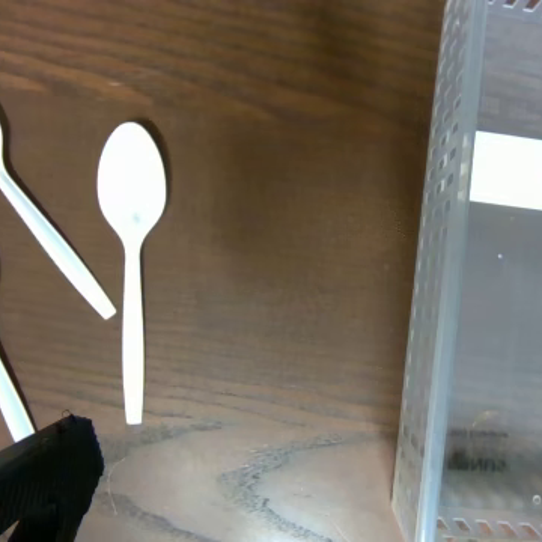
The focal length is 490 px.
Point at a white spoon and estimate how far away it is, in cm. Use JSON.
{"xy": [131, 182], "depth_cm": 28.2}
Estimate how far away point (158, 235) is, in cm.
28.5
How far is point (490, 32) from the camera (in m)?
0.312
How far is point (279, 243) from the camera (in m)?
0.292
